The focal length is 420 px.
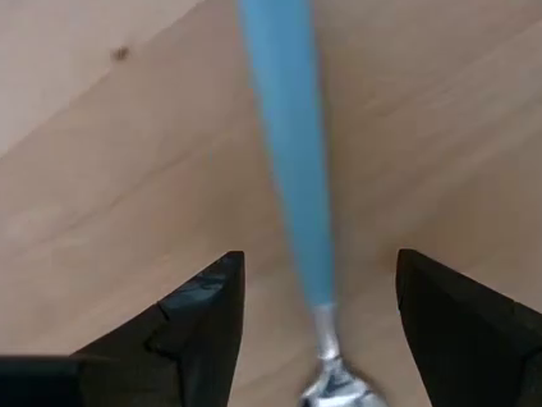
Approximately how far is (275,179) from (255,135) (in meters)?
0.013

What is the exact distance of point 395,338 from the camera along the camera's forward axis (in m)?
0.118

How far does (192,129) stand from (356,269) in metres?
0.058

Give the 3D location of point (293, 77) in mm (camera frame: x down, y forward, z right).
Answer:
(-29, 96, 5)

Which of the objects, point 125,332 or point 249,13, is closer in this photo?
point 125,332

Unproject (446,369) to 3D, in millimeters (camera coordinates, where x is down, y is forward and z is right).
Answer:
(31, 77, 33)

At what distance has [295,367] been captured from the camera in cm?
12.4

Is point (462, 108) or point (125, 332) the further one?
point (462, 108)

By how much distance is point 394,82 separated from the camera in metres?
0.100

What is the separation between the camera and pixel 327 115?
10.3cm

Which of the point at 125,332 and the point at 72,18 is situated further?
the point at 72,18

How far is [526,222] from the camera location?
0.350 feet

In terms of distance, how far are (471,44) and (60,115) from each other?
104mm

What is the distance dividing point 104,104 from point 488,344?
0.328 feet

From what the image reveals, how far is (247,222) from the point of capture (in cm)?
11.2

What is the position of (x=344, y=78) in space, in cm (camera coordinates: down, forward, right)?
(-3.0, 10.0, 1.8)

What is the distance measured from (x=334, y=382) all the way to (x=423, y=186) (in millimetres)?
62

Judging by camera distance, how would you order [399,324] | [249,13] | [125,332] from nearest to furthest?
[125,332] → [249,13] → [399,324]

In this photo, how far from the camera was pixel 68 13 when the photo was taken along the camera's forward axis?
0.101 meters

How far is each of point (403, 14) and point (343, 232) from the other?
0.055 meters

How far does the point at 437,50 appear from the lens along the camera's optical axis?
0.097 metres

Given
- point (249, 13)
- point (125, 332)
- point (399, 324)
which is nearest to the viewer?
point (125, 332)

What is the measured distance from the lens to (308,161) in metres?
0.102
